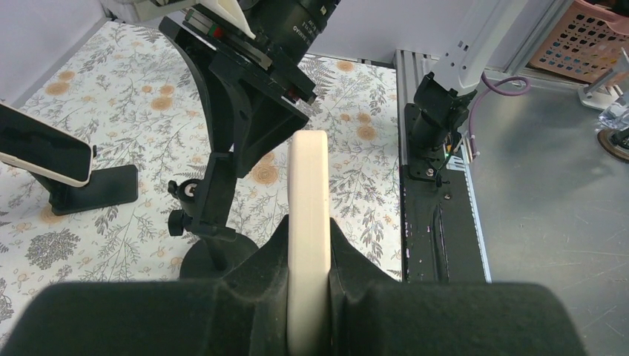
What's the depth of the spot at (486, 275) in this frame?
about 47.7 centimetres
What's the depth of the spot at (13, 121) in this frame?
about 37.9 centimetres
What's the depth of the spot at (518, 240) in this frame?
about 52.1 centimetres
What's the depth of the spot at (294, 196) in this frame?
about 9.5 centimetres
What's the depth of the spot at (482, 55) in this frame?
about 44.2 centimetres
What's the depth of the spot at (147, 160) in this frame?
about 53.8 centimetres
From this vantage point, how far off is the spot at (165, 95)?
about 63.4 centimetres
